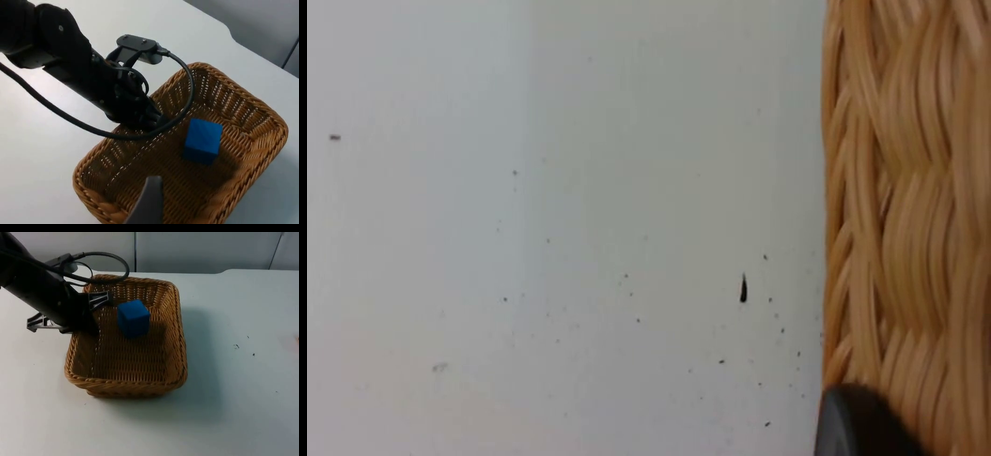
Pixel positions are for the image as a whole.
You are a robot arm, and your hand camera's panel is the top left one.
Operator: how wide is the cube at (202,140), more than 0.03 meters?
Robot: Yes
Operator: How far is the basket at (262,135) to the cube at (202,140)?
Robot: About 0.111 meters.
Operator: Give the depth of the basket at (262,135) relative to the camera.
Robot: Depth: 0.464 meters.
